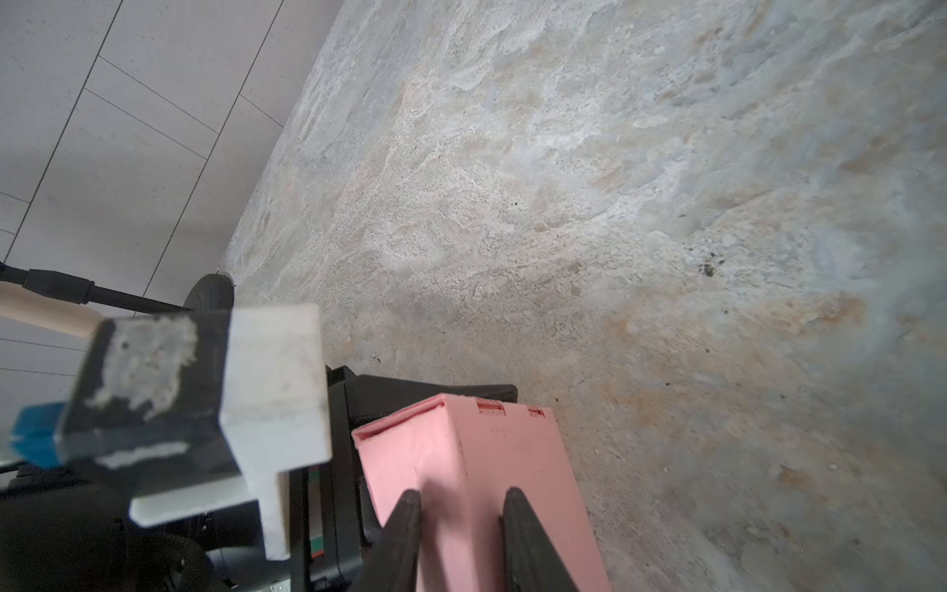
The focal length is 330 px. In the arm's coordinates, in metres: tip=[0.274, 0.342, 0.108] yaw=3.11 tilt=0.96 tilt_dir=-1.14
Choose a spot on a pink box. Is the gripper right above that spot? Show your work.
Pink box: pixel (455, 447)
Going straight down, the gripper lands at: (451, 509)
Offset right in the picture ≈ 0.005 m
Offset up in the picture ≈ 0.016 m
Picture right, in the arm's axes = (cos(yaw), sin(yaw)) = (cos(3.11), sin(3.11)) = (-1.000, 0.032)
Picture up, in the arm's axes = (-sin(yaw), cos(yaw)) = (-0.032, -1.000)
Move = offset right × picture right + offset up × picture up = 0.005 × (-1.000, 0.032) + 0.016 × (-0.032, -1.000) = (-0.006, -0.016) m
Goal = tip + move = (0.274, 0.342) + (-0.006, -0.016) = (0.268, 0.326) m
Length of the move = √((-0.006)² + (-0.016)²) = 0.017 m
Lined up (within 0.02 m)? 0.017 < 0.02, so yes
